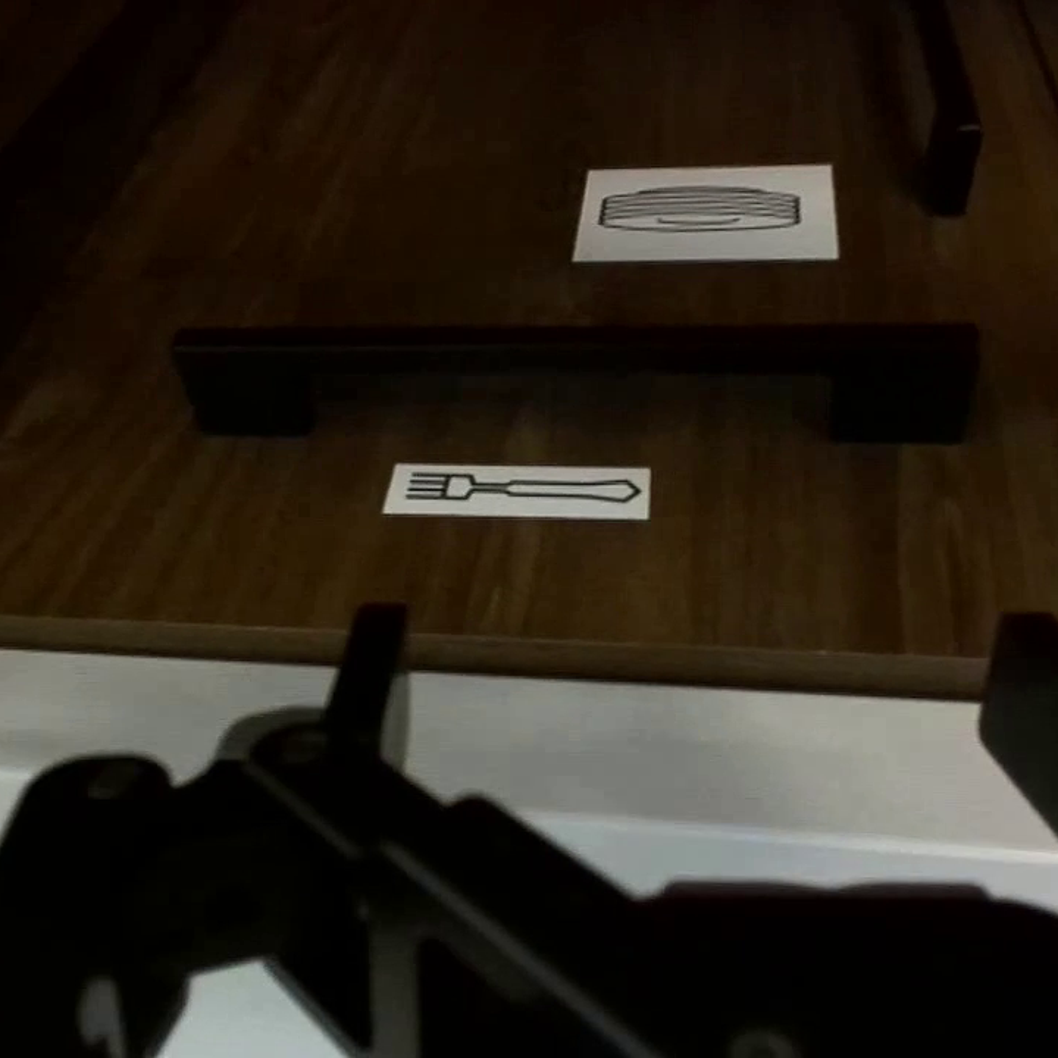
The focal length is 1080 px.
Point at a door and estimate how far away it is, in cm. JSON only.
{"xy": [426, 178], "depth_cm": 43.2}
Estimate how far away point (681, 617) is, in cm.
25.9
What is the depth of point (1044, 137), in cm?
40.3
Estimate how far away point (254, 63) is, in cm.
53.1
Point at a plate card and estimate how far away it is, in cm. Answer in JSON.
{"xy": [709, 218], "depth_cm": 38.9}
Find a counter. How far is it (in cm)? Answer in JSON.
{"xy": [661, 748], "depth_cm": 24.5}
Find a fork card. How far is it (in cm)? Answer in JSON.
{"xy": [516, 492], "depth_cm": 29.5}
